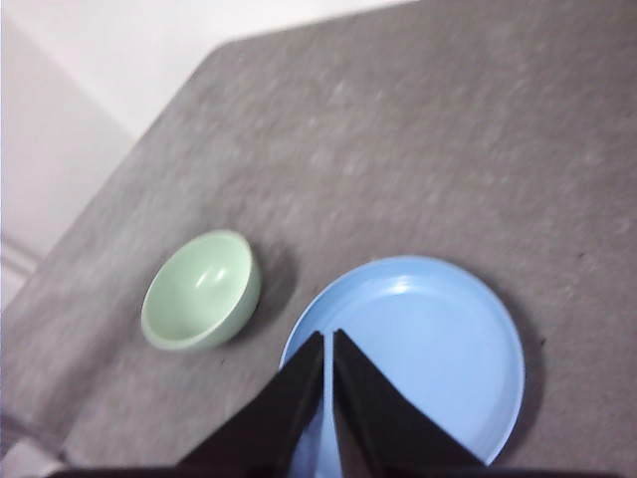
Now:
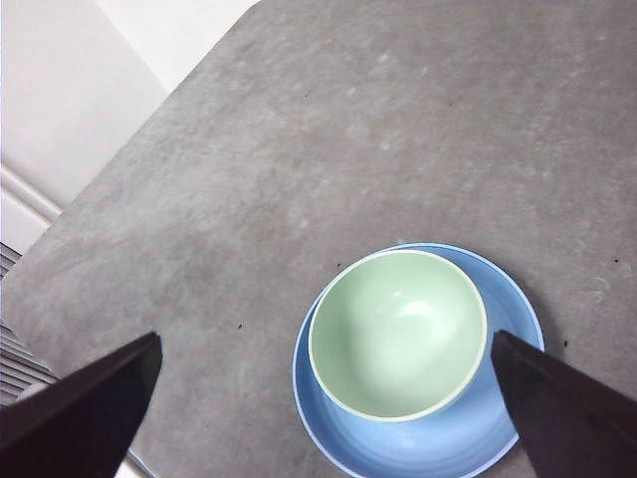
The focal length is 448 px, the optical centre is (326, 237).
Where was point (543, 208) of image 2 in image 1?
[505, 212]
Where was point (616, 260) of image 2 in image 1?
[581, 254]
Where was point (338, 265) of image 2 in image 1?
[315, 287]
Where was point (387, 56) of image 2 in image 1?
[343, 85]
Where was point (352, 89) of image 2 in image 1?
[313, 119]
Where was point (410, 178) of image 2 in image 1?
[377, 197]
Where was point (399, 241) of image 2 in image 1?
[372, 258]
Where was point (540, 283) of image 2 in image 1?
[511, 283]
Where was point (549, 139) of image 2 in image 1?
[503, 147]
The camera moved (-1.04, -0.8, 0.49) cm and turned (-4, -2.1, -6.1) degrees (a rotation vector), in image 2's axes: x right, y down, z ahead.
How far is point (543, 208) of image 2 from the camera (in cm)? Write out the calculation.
Match in image 1: (505, 212)
Lens distortion: small
Corrected for the turn = (505, 212) rotated by (4, 2.1, 6.1) degrees = (529, 200)
Parallax in x = 529 − 543 = -14 px
Pixels from centre = 529 − 326 = 203 px
Depth = (focal length × move right − pixels from centre × move ahead) ÷ parallax = (448 × (-1.04) − 203 × 0.49) ÷ (-14) = (-465.92 − 99.47) ÷ (-14) = -565.39 ÷ (-14) = 40.4 cm
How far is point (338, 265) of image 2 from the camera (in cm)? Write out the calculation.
Match in image 1: (315, 287)
Lens distortion: small
Corrected for the turn = (315, 287) rotated by (4, 2.1, 6.1) degrees = (328, 255)
Parallax in x = 328 − 338 = -10 px
Pixels from centre = 328 − 326 = 2 px
Depth = (focal length × move right − pixels from centre × move ahead) ÷ parallax = (448 × (-1.04) − 2 × 0.49) ÷ (-10) = (-465.92 − 0.98) ÷ (-10) = -466.9 ÷ (-10) = 46.7 cm
